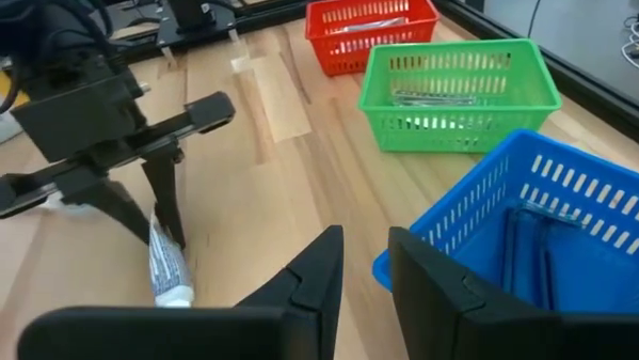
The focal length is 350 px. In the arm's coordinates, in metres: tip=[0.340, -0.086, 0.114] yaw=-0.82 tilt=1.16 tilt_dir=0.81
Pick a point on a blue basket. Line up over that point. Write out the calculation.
Blue basket: at (617, 266)
Going straight down, the gripper lands: below the image
Offset right in the image ≈ 0.148 m
Offset up in the image ≈ 0.052 m
Image right, in the arm's axes = (cos(yaw), sin(yaw)) = (cos(-0.82), sin(-0.82)) = (0.682, -0.731)
Image up, in the arm's axes = (-sin(yaw), cos(yaw)) = (0.731, 0.682)
Move = offset right × image right + offset up × image up = 0.148 × (0.682, -0.731) + 0.052 × (0.731, 0.682) = (0.139, -0.073) m
Goal = tip + move = (0.340, -0.086) + (0.139, -0.073) = (0.479, -0.159) m
Distance to move = √(0.139² + (-0.073)²) = 0.157 m
Lined up already (within 0.02 m)? 0.157 ≥ 0.02, so no
